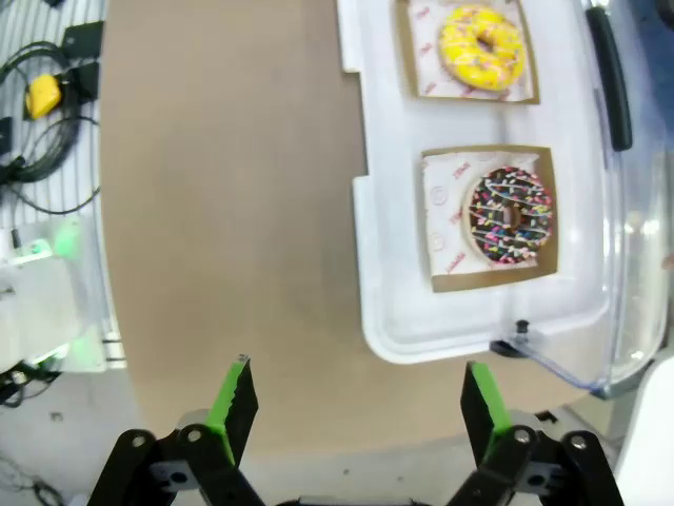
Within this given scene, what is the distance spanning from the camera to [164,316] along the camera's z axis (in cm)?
35.9

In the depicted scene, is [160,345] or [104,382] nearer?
[160,345]

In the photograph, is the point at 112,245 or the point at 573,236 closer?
the point at 112,245

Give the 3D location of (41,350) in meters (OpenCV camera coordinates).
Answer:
(-0.386, 0.115, 0.382)

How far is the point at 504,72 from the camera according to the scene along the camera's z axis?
1.037 feet

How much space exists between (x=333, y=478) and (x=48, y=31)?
1.658 meters

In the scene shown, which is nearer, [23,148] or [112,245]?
[112,245]

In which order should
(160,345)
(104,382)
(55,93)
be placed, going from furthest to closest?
(104,382) > (55,93) > (160,345)

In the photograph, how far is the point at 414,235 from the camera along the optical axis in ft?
1.182

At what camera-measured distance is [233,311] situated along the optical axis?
0.364 m

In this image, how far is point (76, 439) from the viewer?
1245 mm

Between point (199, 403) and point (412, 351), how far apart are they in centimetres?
23.1

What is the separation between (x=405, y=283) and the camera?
36.6 centimetres

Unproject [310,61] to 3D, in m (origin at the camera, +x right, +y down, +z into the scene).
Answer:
(-0.027, -0.194, 0.336)

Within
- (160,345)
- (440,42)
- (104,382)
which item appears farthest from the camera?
(104,382)

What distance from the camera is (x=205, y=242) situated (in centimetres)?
35.3

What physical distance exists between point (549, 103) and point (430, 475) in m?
1.545

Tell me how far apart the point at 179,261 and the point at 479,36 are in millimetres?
370

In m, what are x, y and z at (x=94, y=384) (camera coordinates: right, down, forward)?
(-0.946, 0.474, 1.223)

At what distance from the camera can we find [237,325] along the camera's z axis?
367 mm

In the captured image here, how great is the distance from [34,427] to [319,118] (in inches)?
72.83

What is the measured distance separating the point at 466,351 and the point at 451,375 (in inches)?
1.95

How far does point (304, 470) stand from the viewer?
4.499 feet
